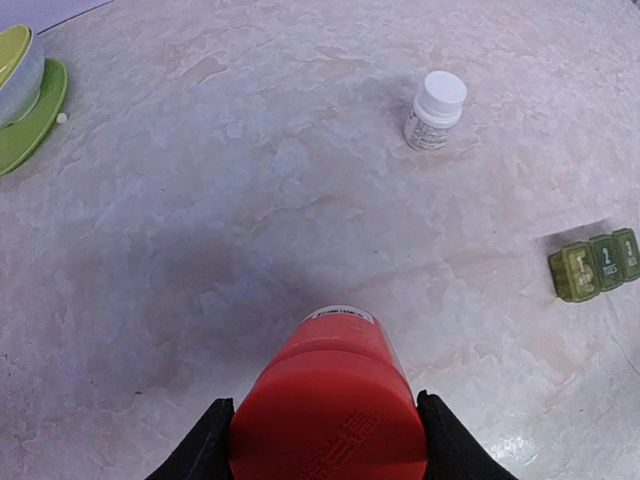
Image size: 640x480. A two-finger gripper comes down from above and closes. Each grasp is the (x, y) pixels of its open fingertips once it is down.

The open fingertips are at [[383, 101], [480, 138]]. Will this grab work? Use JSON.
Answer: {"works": true}

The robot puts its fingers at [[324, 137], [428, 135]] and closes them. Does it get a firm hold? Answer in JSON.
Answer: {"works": false, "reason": "finger_hits_object"}

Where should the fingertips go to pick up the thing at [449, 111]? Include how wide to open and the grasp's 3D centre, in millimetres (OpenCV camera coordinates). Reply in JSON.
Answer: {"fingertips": [[397, 99], [468, 133]], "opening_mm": 55, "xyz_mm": [78, -86, 227]}

